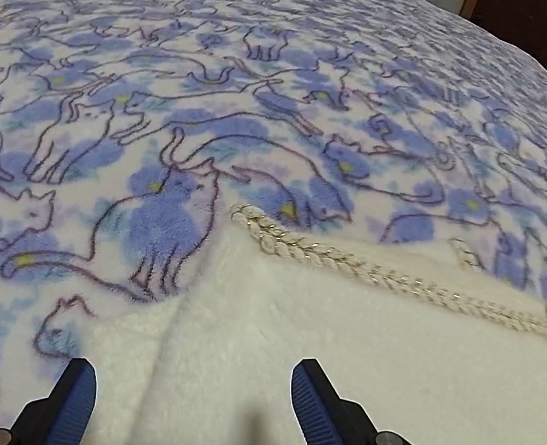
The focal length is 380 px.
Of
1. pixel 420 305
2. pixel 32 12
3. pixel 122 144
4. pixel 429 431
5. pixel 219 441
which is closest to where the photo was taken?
pixel 219 441

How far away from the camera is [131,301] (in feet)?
0.608

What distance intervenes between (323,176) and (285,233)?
89 millimetres

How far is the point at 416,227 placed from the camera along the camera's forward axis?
0.897 feet

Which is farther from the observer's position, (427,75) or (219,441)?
(427,75)

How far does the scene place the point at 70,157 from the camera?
0.802 feet

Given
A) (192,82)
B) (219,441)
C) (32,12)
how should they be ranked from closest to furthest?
(219,441) < (192,82) < (32,12)

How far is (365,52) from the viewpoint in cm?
48.3

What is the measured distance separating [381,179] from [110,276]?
220mm

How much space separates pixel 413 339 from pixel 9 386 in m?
0.218

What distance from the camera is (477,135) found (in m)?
0.411

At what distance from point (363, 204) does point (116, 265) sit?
18.0 centimetres

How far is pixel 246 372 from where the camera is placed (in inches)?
6.30

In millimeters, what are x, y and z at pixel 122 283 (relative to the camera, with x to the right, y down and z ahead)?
(-82, 33, 191)

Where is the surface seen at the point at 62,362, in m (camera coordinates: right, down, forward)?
(-0.104, 0.069, 0.156)

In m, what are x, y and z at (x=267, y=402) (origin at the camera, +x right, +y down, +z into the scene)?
(0.000, 0.078, 0.153)

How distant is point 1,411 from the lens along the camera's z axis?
0.426 feet

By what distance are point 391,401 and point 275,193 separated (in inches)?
6.03

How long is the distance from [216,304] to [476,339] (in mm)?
163

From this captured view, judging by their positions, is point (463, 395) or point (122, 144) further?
point (122, 144)

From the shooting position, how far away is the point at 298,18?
1.793ft

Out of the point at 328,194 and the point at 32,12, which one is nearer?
the point at 328,194

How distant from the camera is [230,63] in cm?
38.1
